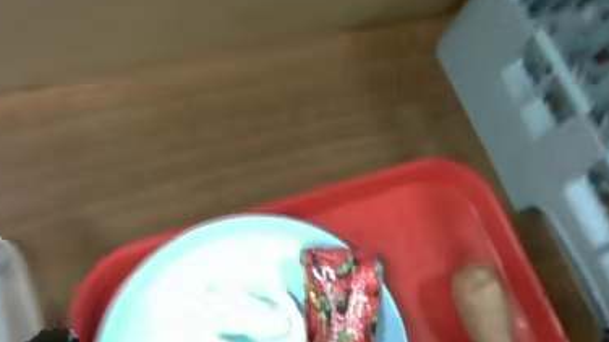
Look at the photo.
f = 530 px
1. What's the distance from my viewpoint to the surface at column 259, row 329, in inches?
Maybe 13.0 in.
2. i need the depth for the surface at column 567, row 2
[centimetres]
Looks like 43.3 cm.
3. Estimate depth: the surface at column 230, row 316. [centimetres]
33.1 cm from the camera.
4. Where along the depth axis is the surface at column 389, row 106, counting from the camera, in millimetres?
Close to 414 mm.
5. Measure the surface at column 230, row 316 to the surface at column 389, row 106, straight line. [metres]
They're about 0.199 m apart.
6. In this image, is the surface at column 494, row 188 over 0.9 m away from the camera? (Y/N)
N.
